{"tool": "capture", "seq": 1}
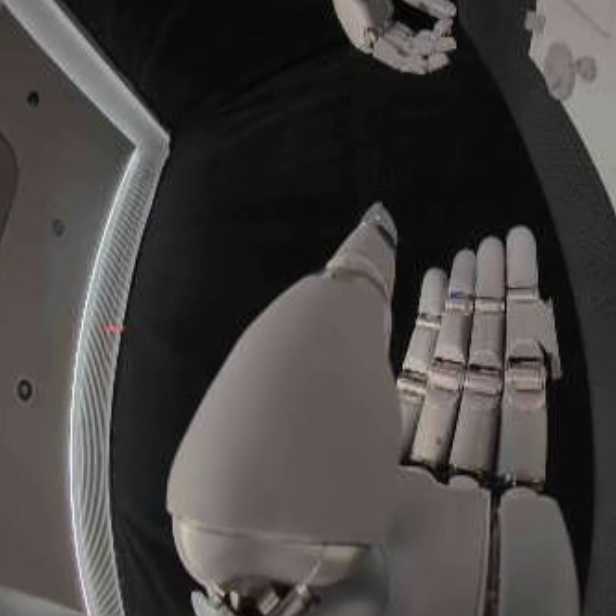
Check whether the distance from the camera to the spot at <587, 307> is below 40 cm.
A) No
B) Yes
B)
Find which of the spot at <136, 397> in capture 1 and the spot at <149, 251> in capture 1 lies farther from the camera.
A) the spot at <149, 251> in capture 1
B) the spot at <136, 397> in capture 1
A)
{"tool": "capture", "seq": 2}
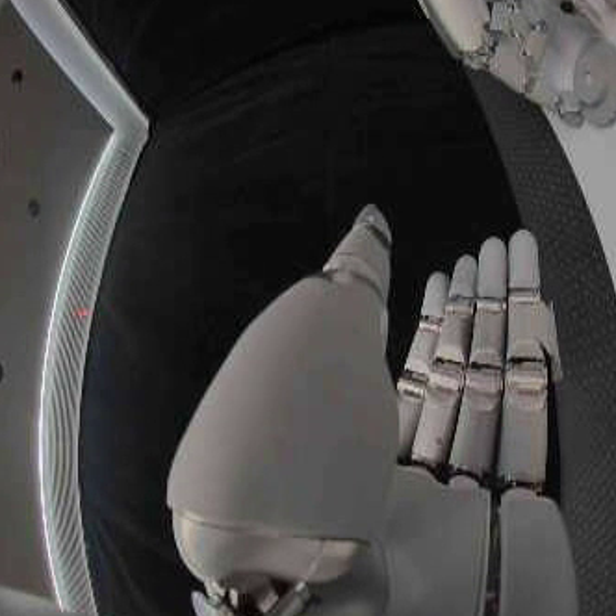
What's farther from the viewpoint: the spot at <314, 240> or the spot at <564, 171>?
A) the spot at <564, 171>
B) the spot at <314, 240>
B)
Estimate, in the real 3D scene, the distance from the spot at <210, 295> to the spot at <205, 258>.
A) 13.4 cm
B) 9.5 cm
A)
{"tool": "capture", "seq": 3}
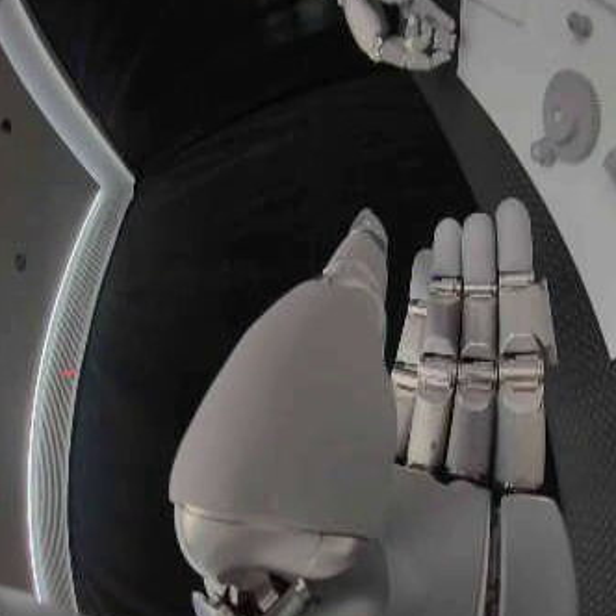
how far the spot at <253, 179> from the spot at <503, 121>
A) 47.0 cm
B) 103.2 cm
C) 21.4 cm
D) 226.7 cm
B)
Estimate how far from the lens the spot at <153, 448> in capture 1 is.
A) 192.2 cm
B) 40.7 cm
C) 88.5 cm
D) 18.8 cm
C)
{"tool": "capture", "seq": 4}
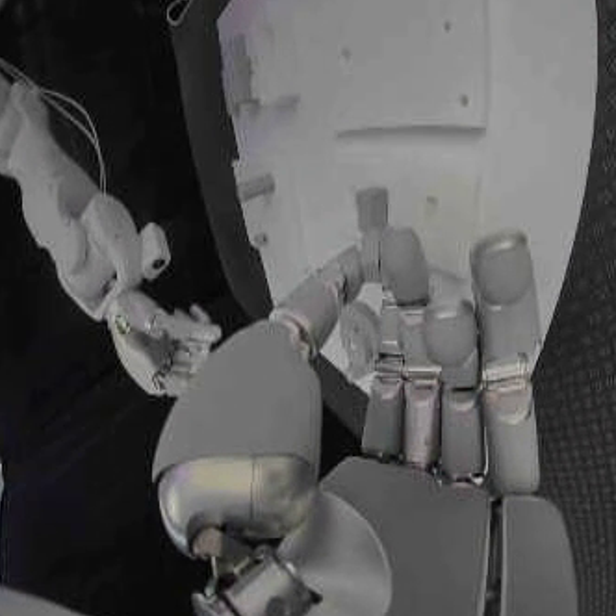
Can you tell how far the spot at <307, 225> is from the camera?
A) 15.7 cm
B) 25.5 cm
B)
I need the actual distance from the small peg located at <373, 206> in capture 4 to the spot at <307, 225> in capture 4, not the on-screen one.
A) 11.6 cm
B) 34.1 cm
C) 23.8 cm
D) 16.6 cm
A)
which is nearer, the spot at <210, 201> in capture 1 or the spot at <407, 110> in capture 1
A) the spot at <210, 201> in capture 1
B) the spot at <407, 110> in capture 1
B)
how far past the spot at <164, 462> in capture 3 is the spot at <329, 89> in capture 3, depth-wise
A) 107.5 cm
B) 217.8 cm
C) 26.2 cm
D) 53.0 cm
D)
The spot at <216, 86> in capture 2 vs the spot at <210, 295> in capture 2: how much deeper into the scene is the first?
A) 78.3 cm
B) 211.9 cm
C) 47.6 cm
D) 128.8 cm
C)
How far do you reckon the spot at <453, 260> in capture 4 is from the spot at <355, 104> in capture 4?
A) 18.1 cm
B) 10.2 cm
B)
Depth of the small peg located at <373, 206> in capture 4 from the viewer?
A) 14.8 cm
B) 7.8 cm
A)
